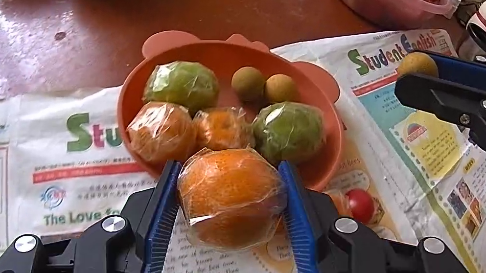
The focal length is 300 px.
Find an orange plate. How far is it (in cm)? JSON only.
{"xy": [224, 56], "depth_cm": 24.6}
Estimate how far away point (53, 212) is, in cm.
15.8
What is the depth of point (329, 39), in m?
0.31
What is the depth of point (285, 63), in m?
0.24
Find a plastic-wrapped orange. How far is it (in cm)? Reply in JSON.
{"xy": [232, 195], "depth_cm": 9.1}
